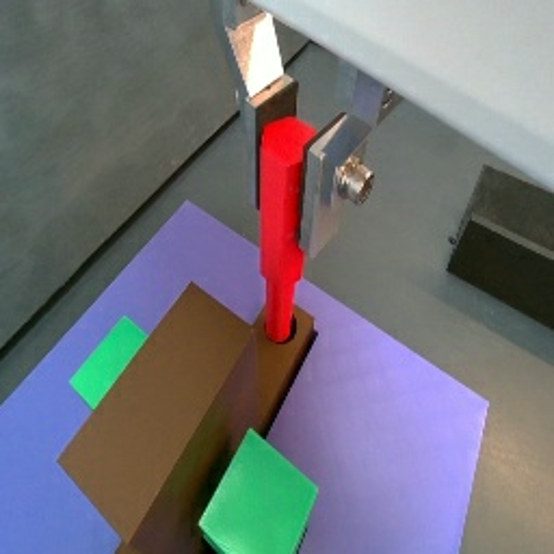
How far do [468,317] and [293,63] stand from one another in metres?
0.358

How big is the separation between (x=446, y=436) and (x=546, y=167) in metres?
0.153

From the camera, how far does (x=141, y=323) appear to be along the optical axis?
213 millimetres

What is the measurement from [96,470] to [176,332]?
1.52 inches

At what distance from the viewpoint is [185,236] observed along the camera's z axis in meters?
0.250

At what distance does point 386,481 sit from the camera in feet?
0.555

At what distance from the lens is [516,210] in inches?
12.23

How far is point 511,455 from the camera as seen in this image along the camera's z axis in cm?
22.7

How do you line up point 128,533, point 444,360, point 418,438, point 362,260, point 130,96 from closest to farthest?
point 128,533 < point 418,438 < point 444,360 < point 362,260 < point 130,96

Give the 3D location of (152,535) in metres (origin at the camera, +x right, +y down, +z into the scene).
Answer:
(-0.034, 0.056, 0.098)

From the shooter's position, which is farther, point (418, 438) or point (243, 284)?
point (243, 284)

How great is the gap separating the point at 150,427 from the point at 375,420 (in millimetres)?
127

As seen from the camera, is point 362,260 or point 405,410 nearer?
point 405,410

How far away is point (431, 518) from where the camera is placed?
161 millimetres

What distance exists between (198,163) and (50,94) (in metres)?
0.142

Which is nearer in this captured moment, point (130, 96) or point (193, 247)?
point (193, 247)

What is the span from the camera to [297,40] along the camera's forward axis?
1.624ft

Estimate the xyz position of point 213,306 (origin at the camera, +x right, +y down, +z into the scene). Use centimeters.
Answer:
(-2.1, 0.7, 12.2)

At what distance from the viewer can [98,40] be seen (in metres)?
0.317

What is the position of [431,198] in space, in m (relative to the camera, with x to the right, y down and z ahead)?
(0.168, -0.064, 0.351)

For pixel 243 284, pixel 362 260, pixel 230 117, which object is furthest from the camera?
pixel 230 117

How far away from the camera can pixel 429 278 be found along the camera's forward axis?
301 millimetres

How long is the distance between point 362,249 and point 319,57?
29.2cm
